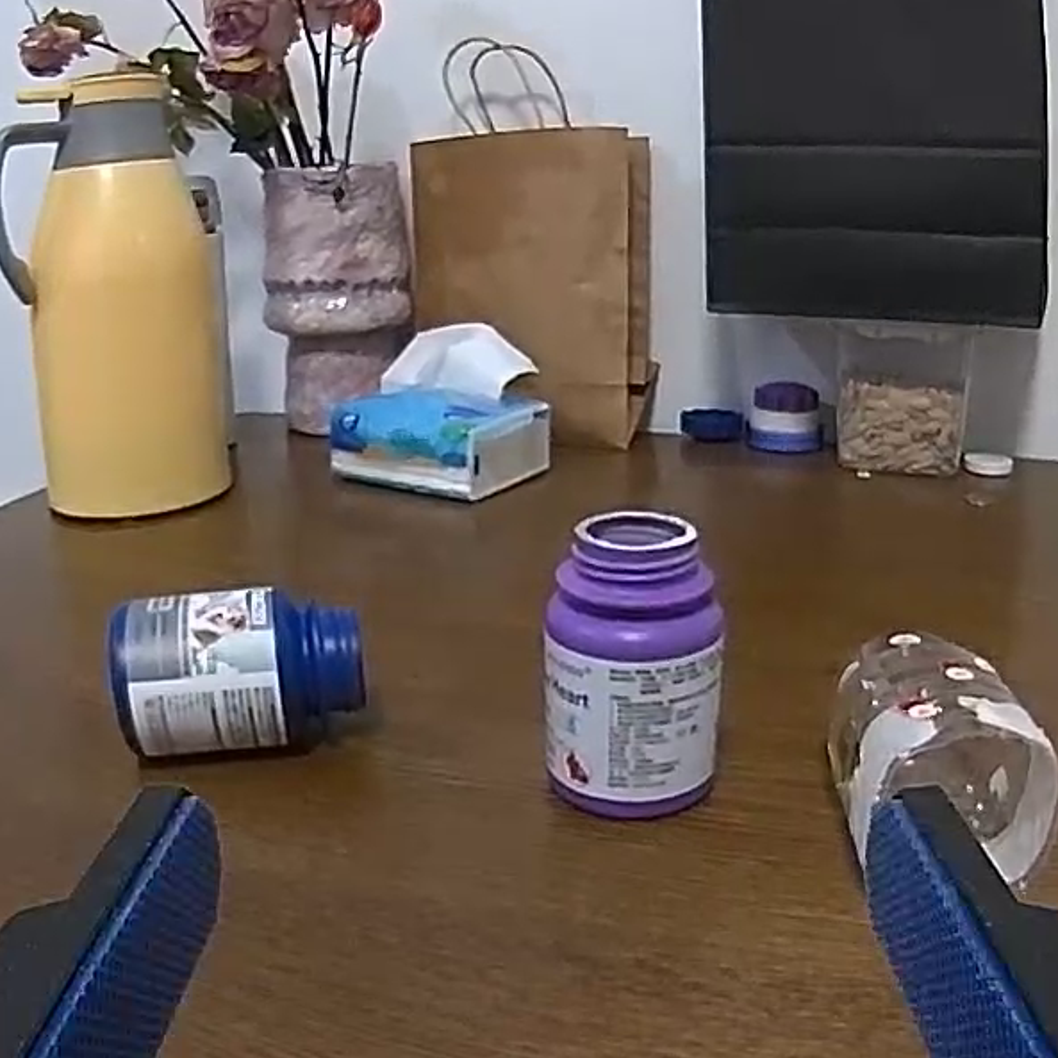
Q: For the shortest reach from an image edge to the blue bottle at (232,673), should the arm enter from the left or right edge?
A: left
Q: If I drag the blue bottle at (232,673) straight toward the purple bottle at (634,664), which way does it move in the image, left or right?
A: right
